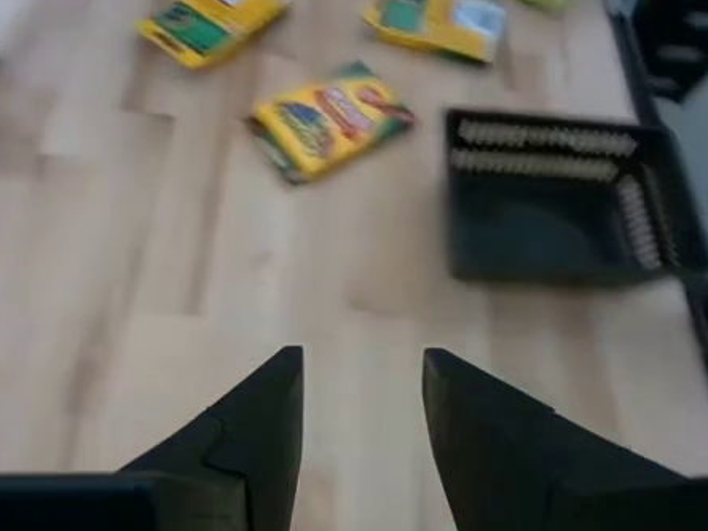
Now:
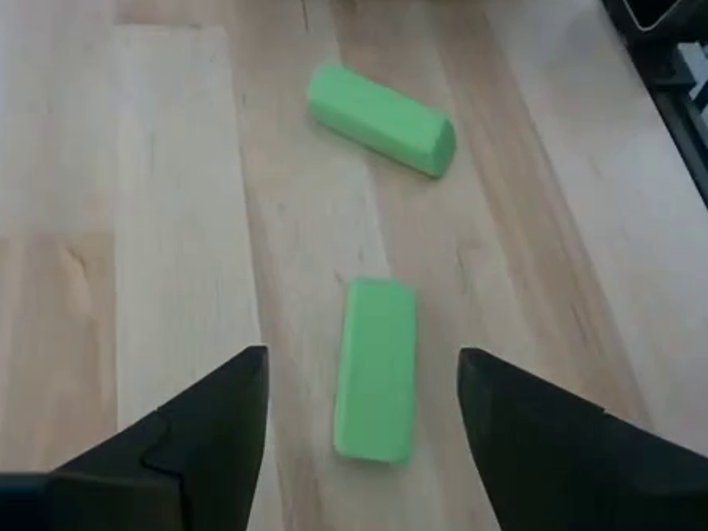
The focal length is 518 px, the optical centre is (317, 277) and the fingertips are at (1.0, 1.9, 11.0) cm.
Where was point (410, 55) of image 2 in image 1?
[533, 342]
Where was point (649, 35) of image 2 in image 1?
out of view
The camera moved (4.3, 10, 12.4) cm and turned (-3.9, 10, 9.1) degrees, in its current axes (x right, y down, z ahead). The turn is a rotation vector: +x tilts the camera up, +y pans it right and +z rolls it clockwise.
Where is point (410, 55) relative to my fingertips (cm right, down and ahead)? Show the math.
Match in image 1: (533, 342)
Lens distortion: small
Without the rotation = (533, 342) rotated by (3.9, -10, -9.1) degrees = (437, 278)
Parallax in y = 278 - 55 = 223 px
Pixels from centre = 278 - 277 = 1 px
Depth = (focal length × move down - pixels from centre × move ahead) / parallax = (518 × 10 - 1 × 12.4) / 223 = (5180 - 12.4) / 223 = 5167.6 / 223 = 23.2 cm
Right of the camera = (x - centre x) × depth / focal length = (410 - 317) × 23.2 / 518 = 4.2 cm
Down from the camera = (y - centre y) × depth / focal length = (55 - 277) × 23.2 / 518 = -9.9 cm
From the fingertips = (right, down, depth) - fingertips = (4.2, -9.9, 23.2) - (1.0, 1.9, 11.0) = (3.2, -11.8, 12.2) cm
Between the fingers? no
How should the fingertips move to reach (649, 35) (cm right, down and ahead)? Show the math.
Match in image 1: out of view, so can't triangulate
Depth by eye ≈ 23.1 cm
Right of the camera ≈ 15.1 cm
Down from the camera ≈ -10.9 cm
From the fingertips = (right, down, depth) - fingertips = (15.1, -10.9, 23.1) - (1.0, 1.9, 11.0) = (14.1, -12.8, 12.1) cm
Between the fingers? no
